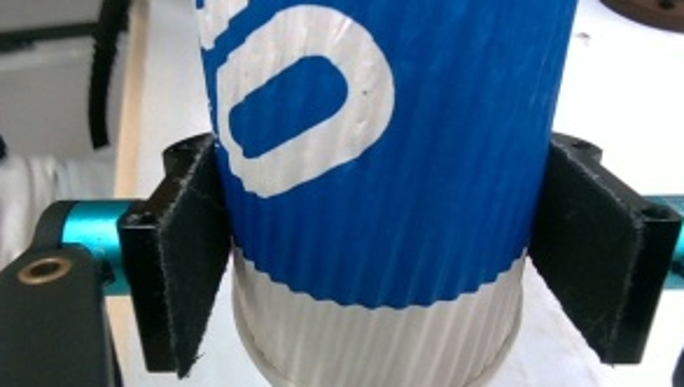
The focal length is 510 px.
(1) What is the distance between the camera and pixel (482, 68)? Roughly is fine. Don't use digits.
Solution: seven centimetres
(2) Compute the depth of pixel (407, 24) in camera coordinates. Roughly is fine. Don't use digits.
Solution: seven centimetres
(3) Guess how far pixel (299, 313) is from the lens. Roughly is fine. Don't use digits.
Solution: nine centimetres
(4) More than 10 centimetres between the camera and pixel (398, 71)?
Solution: no
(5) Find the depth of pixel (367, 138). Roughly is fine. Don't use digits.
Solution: seven centimetres
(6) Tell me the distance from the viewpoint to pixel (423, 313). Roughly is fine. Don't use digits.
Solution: eight centimetres
